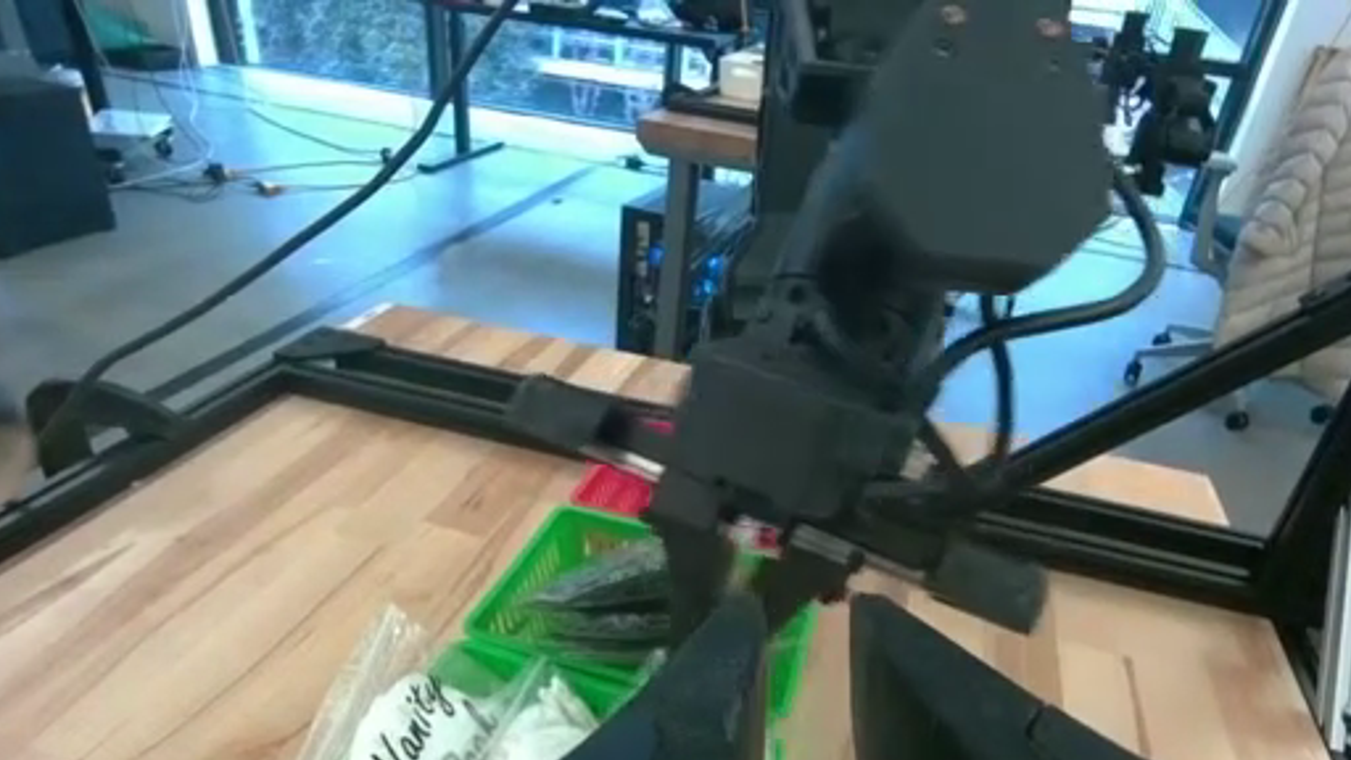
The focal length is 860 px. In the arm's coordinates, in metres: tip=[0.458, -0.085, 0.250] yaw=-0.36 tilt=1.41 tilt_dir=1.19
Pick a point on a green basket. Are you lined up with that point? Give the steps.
Green basket: at (579, 531)
Spot straight below the gripper: below the image
Gap right in the image ≈ -0.078 m
Gap up in the image ≈ 0.314 m
Image right, in the arm's axes = (cos(yaw), sin(yaw)) = (cos(-0.36), sin(-0.36)) = (0.936, -0.352)
Image up, in the arm's axes = (-sin(yaw), cos(yaw)) = (0.352, 0.936)
Move = gap right * image right + gap up * image up = -0.078 * (0.936, -0.352) + 0.314 * (0.352, 0.936) = (0.038, 0.321) m
Target = tip + move = (0.458, -0.085) + (0.038, 0.321) = (0.496, 0.236) m
Length of the move = sqrt(0.038^2 + 0.321^2) = 0.323 m
Lined up (within 0.02 m)? 0.323 >= 0.02, so no
